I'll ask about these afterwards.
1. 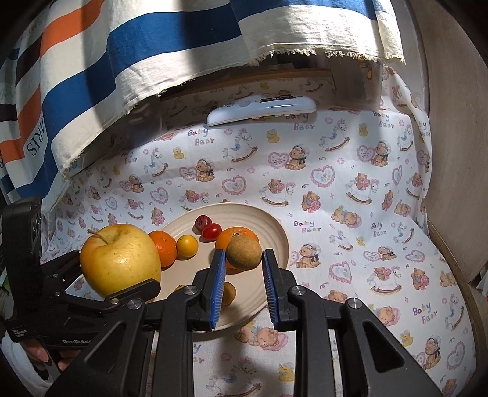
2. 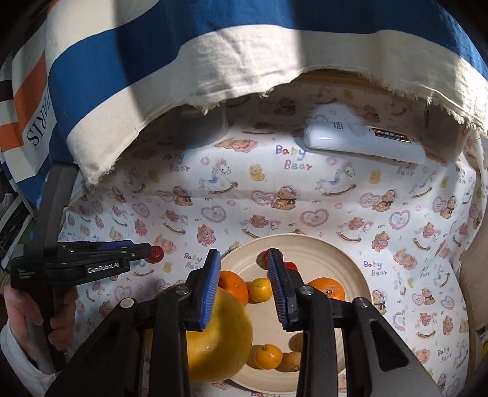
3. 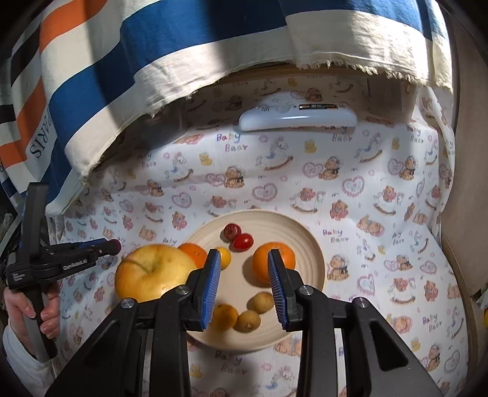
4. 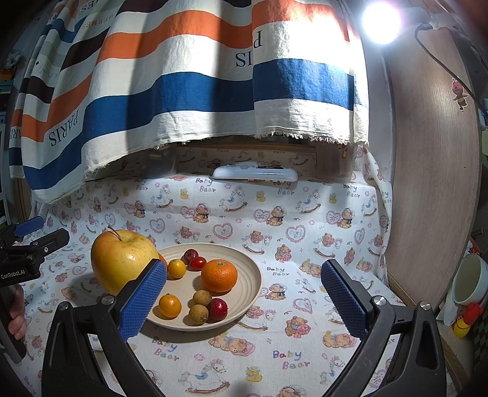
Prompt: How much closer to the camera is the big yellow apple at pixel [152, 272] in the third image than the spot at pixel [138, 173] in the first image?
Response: 0.126 m.

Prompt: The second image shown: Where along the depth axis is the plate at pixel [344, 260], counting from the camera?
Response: 0.202 m.

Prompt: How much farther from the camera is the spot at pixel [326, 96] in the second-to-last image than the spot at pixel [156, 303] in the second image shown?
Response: 0.176 m.

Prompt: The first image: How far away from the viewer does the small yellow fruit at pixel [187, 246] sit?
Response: 0.222 m.

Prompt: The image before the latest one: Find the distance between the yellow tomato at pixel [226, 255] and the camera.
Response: 0.226 m.

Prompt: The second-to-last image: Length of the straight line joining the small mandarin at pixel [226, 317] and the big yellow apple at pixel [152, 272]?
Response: 0.087 m.

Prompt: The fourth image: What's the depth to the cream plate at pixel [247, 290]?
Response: 0.242 m.

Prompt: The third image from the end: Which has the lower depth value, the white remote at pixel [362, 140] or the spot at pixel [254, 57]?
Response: The spot at pixel [254, 57].

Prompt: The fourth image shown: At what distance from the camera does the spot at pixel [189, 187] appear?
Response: 0.313 m.

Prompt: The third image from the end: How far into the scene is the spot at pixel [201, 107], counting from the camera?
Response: 0.106 m.

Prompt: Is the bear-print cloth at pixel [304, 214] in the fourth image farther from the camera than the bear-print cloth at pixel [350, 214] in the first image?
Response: Yes.

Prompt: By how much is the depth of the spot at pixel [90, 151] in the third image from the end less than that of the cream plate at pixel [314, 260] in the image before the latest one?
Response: 0.106 m.

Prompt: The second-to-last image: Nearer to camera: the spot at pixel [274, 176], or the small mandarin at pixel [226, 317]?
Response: The small mandarin at pixel [226, 317].

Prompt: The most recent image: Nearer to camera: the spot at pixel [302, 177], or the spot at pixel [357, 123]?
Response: The spot at pixel [357, 123].

